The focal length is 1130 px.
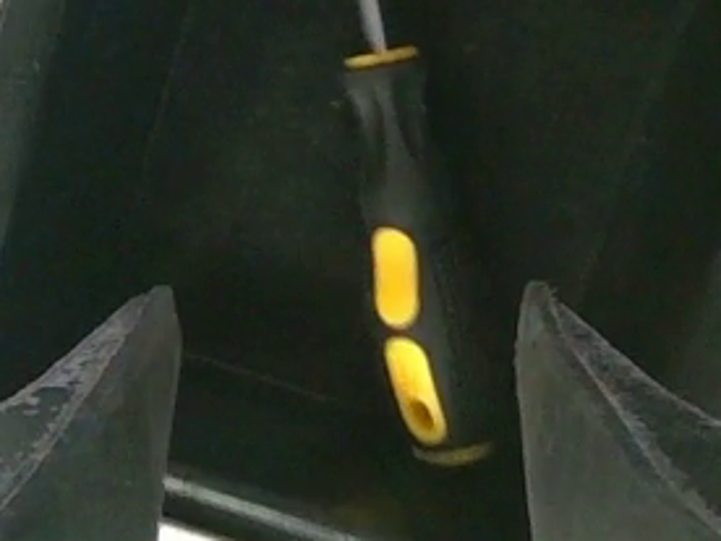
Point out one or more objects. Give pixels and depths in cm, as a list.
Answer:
- yellow-and-black screwdriver (400, 270): 22.4 cm

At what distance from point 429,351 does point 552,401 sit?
0.345 feet

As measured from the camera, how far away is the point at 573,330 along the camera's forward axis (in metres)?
0.126

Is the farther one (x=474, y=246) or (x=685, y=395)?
(x=474, y=246)

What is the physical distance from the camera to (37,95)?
16.1cm

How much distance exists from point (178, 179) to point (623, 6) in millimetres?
99

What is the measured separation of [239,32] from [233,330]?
65 millimetres

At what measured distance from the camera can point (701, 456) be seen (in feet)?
0.305

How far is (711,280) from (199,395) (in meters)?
0.113

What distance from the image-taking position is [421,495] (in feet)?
0.763

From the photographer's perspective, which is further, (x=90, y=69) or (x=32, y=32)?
(x=90, y=69)

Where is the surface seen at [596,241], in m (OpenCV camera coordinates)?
(0.050, -0.006, 0.237)

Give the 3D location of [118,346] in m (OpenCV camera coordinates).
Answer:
(-0.025, 0.008, 0.119)

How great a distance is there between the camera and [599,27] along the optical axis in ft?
0.737

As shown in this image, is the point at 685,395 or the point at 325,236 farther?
the point at 325,236

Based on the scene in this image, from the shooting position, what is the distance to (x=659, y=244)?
8.16 inches

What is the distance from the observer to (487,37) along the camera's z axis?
0.227 metres

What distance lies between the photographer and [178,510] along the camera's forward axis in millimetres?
224
